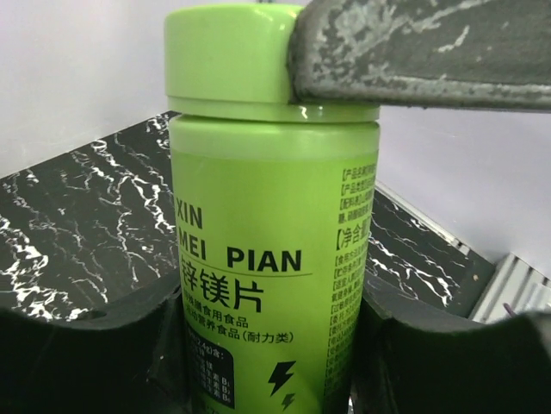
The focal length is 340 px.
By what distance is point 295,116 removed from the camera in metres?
0.062

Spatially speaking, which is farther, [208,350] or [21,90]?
[21,90]

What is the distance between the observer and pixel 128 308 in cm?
8.3

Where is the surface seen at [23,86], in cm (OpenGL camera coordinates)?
(-40.1, 19.5, -52.6)

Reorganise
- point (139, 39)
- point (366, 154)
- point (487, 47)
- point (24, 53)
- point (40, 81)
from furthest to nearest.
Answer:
1. point (139, 39)
2. point (40, 81)
3. point (24, 53)
4. point (366, 154)
5. point (487, 47)

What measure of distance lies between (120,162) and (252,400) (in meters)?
0.665

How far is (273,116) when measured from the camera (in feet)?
0.203

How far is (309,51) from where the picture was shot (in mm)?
55

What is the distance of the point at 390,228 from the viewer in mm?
660

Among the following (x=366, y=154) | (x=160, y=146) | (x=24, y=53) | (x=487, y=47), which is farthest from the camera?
(x=160, y=146)

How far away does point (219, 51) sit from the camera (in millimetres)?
61

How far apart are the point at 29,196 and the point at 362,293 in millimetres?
664

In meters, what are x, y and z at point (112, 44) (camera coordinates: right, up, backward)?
(-0.289, 0.291, -0.583)

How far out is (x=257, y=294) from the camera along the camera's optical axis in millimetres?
73

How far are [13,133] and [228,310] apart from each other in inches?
26.34

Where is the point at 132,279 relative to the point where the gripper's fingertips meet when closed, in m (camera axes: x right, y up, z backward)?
(-0.222, -0.087, -0.368)

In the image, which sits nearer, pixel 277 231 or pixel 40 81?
pixel 277 231

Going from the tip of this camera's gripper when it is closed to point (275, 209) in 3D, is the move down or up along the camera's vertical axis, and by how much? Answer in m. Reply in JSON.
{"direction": "up", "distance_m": 0.019}

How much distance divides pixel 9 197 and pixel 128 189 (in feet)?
0.629

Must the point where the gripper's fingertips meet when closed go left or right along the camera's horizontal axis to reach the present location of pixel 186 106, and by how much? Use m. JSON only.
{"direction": "left", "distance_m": 0.017}

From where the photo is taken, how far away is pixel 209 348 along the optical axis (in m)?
0.082

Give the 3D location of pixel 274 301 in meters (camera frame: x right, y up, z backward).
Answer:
(-0.001, -0.020, -0.074)

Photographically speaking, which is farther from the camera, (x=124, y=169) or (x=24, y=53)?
(x=124, y=169)

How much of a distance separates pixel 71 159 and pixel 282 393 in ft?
2.302

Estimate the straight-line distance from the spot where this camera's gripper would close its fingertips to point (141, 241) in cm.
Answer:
46.8

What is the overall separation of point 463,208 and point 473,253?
9.2cm

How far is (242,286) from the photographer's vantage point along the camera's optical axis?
2.87 inches
